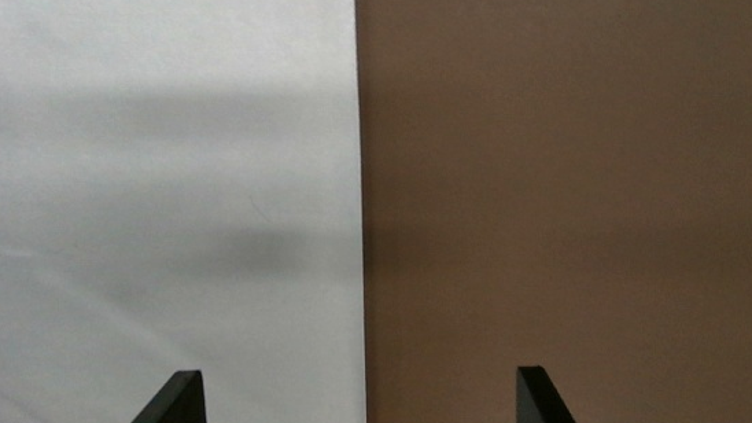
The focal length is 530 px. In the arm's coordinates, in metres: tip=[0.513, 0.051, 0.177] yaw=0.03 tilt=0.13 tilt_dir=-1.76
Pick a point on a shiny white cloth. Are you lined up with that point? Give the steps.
Shiny white cloth: at (157, 153)
Spot straight below the gripper: (384, 207)
Error right in the image ~ -0.142 m
Error up in the image ~ 0.037 m
Image right, in the arm's axes = (cos(yaw), sin(yaw)) = (cos(0.03), sin(0.03)) = (1.000, 0.030)
Image up, in the arm's axes = (-sin(yaw), cos(yaw)) = (-0.030, 1.000)
Move = error right * image right + error up * image up = -0.142 * (1.000, 0.030) + 0.037 * (-0.030, 1.000) = (-0.143, 0.033) m
Goal = tip + move = (0.513, 0.051) + (-0.143, 0.033) = (0.370, 0.084) m
Length of the move = sqrt((-0.143)**2 + 0.033**2) = 0.147 m
Lined up (within 0.02 m)? 0.147 >= 0.02, so no
